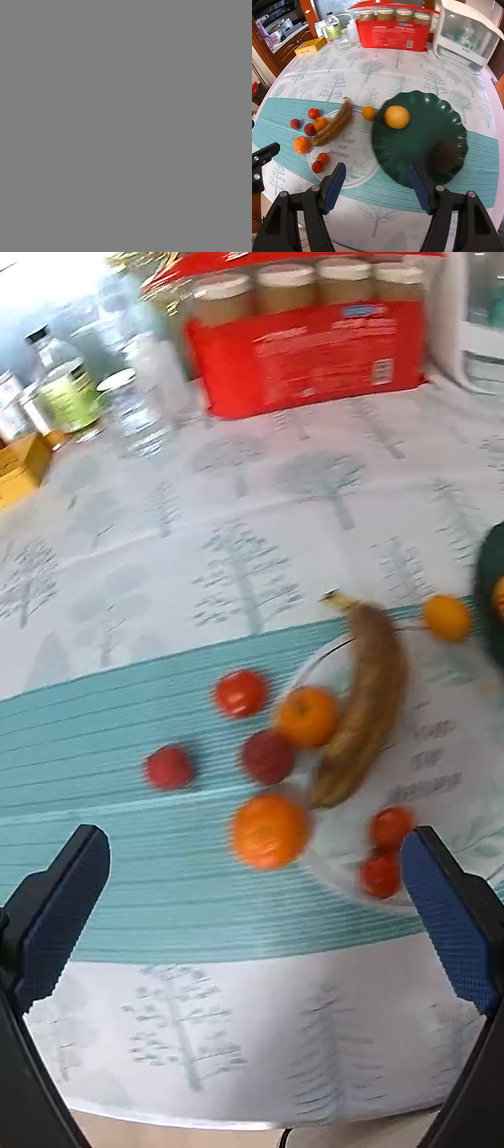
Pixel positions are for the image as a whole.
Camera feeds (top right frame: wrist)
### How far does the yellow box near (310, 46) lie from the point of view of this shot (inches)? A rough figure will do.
18

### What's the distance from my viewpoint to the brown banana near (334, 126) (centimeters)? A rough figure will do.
26

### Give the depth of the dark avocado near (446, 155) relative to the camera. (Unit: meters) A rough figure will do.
0.20

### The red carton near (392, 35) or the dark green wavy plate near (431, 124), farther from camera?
red carton

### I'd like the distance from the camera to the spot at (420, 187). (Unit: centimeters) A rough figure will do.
8

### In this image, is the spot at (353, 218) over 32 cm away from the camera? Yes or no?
no

